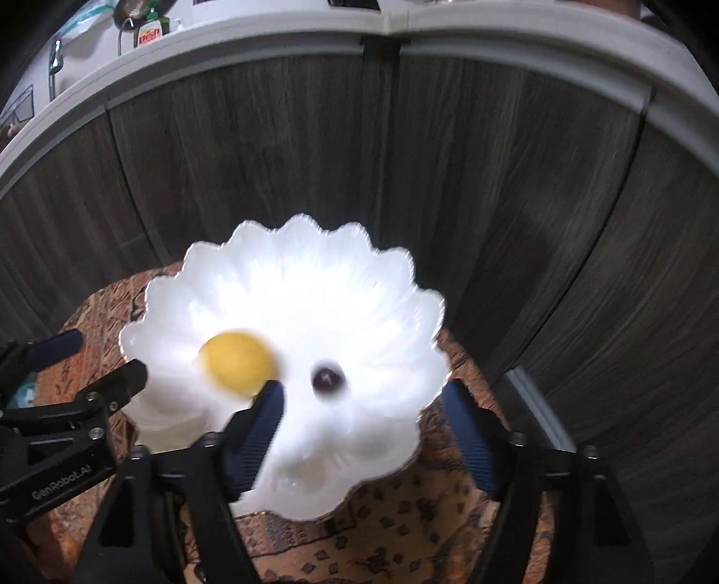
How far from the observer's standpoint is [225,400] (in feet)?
0.711

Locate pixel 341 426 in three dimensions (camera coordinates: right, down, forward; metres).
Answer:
(-0.017, 0.093, 0.207)

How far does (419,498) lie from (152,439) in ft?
0.673

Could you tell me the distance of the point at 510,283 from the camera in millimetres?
279

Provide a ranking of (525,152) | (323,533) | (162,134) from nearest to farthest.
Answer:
1. (323,533)
2. (525,152)
3. (162,134)

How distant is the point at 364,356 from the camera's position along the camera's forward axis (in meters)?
0.252

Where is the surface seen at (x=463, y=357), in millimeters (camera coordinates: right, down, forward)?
(99, 48, 260)

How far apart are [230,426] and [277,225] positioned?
45.3 cm

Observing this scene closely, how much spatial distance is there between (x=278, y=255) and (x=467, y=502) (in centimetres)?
29.9

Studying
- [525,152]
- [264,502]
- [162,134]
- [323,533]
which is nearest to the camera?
[264,502]

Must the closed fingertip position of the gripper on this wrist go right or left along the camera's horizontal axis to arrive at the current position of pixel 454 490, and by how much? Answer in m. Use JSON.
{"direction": "right", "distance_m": 0.068}

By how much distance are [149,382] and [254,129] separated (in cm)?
36.5

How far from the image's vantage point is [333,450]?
190mm

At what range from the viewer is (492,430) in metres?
0.079

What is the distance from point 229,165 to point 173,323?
269mm

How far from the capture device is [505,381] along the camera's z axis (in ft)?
1.091

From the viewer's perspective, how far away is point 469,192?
0.291 m

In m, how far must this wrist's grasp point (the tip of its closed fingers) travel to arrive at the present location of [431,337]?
0.094

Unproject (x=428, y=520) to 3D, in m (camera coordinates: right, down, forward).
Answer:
(0.047, 0.154, 0.155)

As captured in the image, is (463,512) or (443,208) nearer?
(463,512)

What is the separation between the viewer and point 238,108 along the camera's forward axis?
0.293m

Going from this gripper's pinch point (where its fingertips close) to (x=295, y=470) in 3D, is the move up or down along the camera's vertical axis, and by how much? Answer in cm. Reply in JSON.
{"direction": "down", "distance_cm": 8.3}

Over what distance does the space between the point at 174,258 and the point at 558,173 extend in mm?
571

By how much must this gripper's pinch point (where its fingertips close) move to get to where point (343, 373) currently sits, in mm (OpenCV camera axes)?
(-19, 21, 114)

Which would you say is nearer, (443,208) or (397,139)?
(443,208)

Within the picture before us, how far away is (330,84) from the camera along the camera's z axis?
31.9cm

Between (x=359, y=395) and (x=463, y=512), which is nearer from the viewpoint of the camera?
(x=463, y=512)
